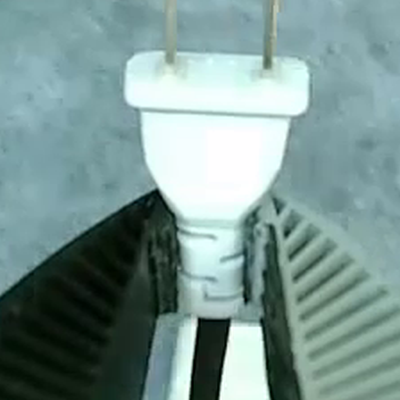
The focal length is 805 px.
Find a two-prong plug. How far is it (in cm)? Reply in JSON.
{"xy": [218, 107], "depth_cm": 10.9}
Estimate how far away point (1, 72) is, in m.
0.162
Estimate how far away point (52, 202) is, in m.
0.172
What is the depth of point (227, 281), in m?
0.124
